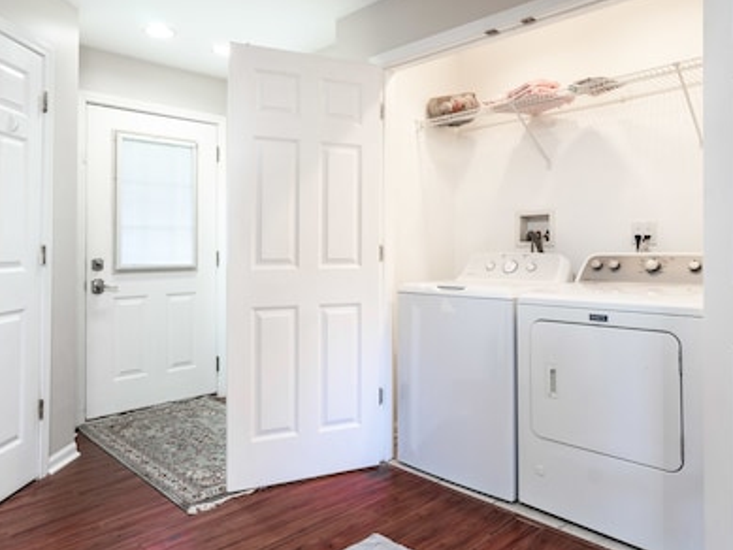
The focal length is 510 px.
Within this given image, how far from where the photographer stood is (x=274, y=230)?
249cm

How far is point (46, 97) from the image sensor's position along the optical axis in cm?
252

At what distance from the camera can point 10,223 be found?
7.69 feet

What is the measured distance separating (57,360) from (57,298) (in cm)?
33

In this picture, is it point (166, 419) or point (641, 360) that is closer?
point (641, 360)

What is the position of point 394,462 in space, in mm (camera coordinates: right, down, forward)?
(158, 1016, 2836)

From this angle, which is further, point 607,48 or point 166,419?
point 166,419

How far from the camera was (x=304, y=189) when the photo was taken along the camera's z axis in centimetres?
254

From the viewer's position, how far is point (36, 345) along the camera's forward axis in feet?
8.37

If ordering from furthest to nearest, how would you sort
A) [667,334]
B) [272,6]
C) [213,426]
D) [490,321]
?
[213,426] > [272,6] > [490,321] > [667,334]

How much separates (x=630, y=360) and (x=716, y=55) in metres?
1.08

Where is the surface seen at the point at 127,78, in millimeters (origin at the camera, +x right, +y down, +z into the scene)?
(-1698, -1407, 3550)

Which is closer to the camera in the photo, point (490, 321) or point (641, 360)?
point (641, 360)

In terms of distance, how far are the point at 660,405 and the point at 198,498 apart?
199 cm

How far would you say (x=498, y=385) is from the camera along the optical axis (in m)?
2.31

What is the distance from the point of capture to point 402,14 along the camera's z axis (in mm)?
2602

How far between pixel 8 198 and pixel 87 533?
4.89 feet

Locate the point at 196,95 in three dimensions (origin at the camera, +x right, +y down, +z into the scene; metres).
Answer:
(-1.32, -1.41, 3.89)

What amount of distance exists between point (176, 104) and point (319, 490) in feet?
9.61

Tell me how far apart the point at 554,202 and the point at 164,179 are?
9.04 ft

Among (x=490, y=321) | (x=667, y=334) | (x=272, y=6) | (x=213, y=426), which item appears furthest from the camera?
(x=213, y=426)

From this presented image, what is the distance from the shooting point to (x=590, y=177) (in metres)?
2.66

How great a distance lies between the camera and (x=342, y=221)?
2641 millimetres
